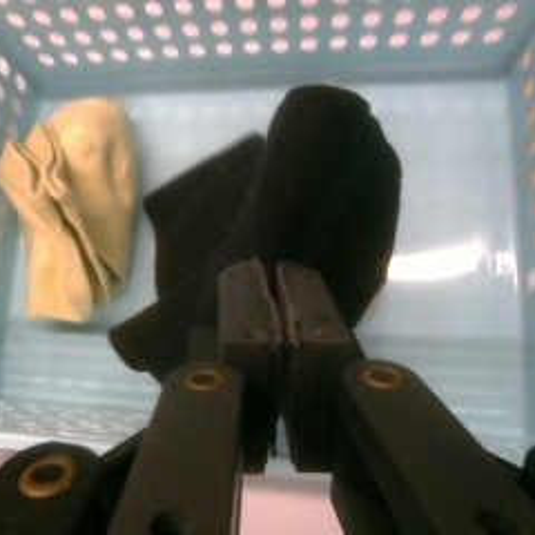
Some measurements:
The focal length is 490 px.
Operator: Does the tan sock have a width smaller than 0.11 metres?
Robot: yes
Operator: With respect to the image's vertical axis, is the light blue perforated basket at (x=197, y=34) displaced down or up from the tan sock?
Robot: up
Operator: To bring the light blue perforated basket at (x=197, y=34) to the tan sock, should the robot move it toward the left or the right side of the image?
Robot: left
